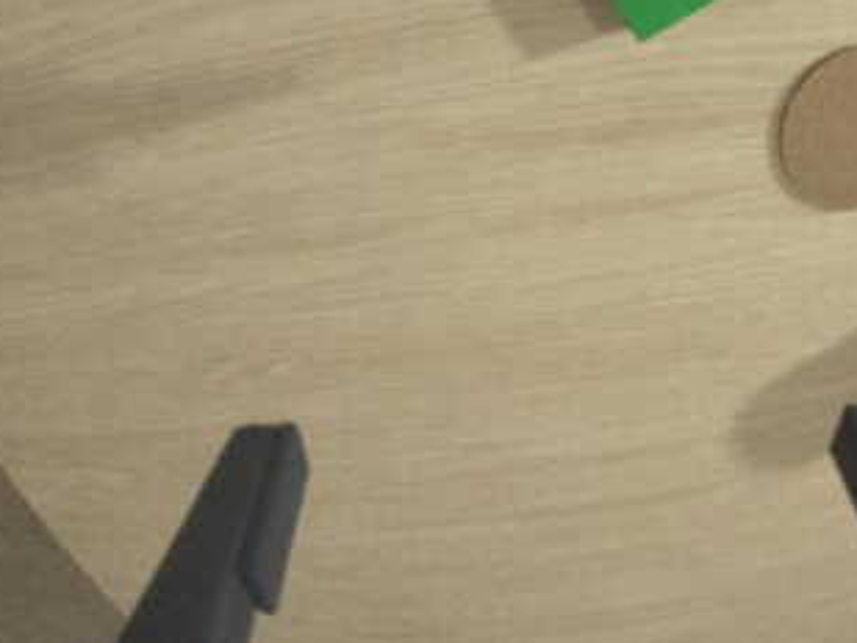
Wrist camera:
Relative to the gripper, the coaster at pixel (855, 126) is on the right.
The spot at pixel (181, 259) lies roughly 11.8 inches from the fingertips.
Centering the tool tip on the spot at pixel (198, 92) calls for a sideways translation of 5.7 inches left.
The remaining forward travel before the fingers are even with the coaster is 8.7 inches.
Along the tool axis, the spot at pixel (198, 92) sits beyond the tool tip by 8.7 inches.
